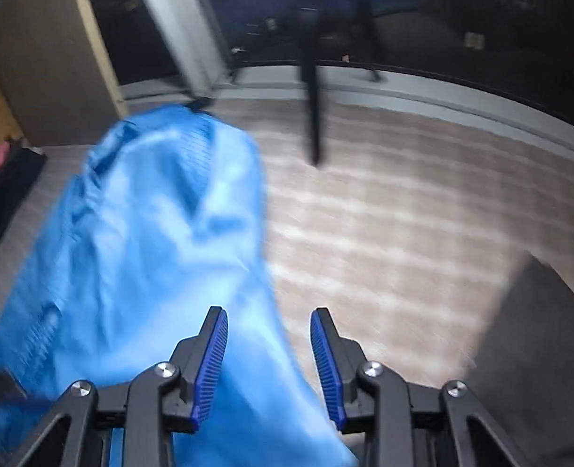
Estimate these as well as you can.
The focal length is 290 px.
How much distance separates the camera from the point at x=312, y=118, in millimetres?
roughly 263 mm
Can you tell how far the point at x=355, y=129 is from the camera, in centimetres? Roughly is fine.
roughly 30 cm
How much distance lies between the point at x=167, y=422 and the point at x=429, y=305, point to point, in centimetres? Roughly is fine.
roughly 20 cm
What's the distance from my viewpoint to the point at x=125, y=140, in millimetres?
roughly 313 mm
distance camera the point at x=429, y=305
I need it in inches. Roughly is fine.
roughly 8 in
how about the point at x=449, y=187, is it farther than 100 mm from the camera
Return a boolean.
true
